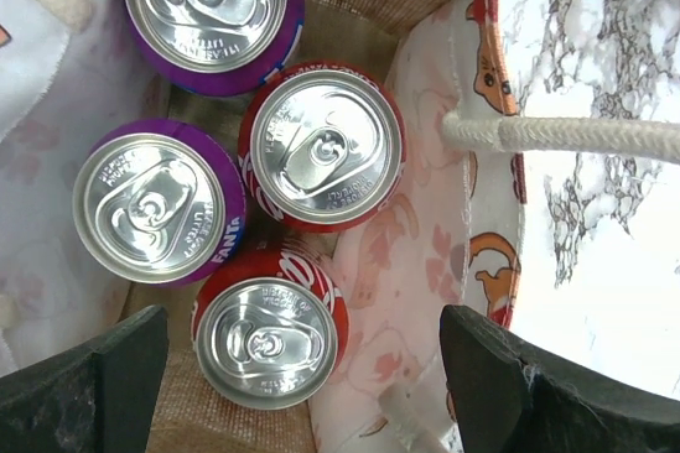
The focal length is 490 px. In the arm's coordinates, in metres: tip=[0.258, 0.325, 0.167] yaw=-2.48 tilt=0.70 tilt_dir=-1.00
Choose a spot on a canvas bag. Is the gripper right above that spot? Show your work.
Canvas bag: pixel (36, 66)
Spot straight below the gripper: (300, 285)
Error right in the picture ~ -0.084 m
Error up in the picture ~ 0.077 m
Picture right, in the arm's axes = (cos(yaw), sin(yaw)) = (cos(-2.48), sin(-2.48)) = (-0.789, -0.614)
Picture up, in the arm's axes = (-sin(yaw), cos(yaw)) = (0.614, -0.789)
Move = error right * picture right + error up * picture up = -0.084 * (-0.789, -0.614) + 0.077 * (0.614, -0.789) = (0.114, -0.009) m
Target = tip + move = (0.258, 0.325) + (0.114, -0.009) = (0.372, 0.316) m
Distance to move = sqrt(0.114**2 + (-0.009)**2) = 0.114 m
Lined up (within 0.02 m)? 0.114 >= 0.02, so no
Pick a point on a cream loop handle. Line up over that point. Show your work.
Cream loop handle: pixel (507, 139)
Spot straight below the gripper: (300, 285)
Error right in the picture ~ 0.061 m
Error up in the picture ~ 0.052 m
Picture right, in the arm's axes = (cos(yaw), sin(yaw)) = (cos(-2.48), sin(-2.48)) = (-0.789, -0.614)
Picture up, in the arm's axes = (-sin(yaw), cos(yaw)) = (0.614, -0.789)
Move = error right * picture right + error up * picture up = 0.061 * (-0.789, -0.614) + 0.052 * (0.614, -0.789) = (-0.016, -0.078) m
Target = tip + move = (0.258, 0.325) + (-0.016, -0.078) = (0.242, 0.247) m
Distance to move = sqrt((-0.016)**2 + (-0.078)**2) = 0.080 m
Already lined up (within 0.02 m)? 0.080 >= 0.02, so no
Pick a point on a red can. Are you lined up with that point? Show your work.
Red can: pixel (322, 151)
Spot straight below the gripper: (300, 285)
Error right in the picture ~ 0.009 m
Error up in the picture ~ 0.049 m
Picture right, in the arm's axes = (cos(yaw), sin(yaw)) = (cos(-2.48), sin(-2.48)) = (-0.789, -0.614)
Picture up, in the arm's axes = (-sin(yaw), cos(yaw)) = (0.614, -0.789)
Move = error right * picture right + error up * picture up = 0.009 * (-0.789, -0.614) + 0.049 * (0.614, -0.789) = (0.023, -0.044) m
Target = tip + move = (0.258, 0.325) + (0.023, -0.044) = (0.281, 0.281) m
Distance to move = sqrt(0.023**2 + (-0.044)**2) = 0.050 m
Lined up (within 0.02 m)? 0.050 >= 0.02, so no
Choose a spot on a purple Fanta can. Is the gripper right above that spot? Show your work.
Purple Fanta can: pixel (216, 16)
Spot straight below the gripper: (300, 285)
Error right in the picture ~ -0.026 m
Error up in the picture ~ 0.094 m
Picture right, in the arm's axes = (cos(yaw), sin(yaw)) = (cos(-2.48), sin(-2.48)) = (-0.789, -0.614)
Picture up, in the arm's axes = (-sin(yaw), cos(yaw)) = (0.614, -0.789)
Move = error right * picture right + error up * picture up = -0.026 * (-0.789, -0.614) + 0.094 * (0.614, -0.789) = (0.078, -0.058) m
Target = tip + move = (0.258, 0.325) + (0.078, -0.058) = (0.336, 0.267) m
Distance to move = sqrt(0.078**2 + (-0.058)**2) = 0.097 m
Lined up (within 0.02 m)? 0.097 >= 0.02, so no
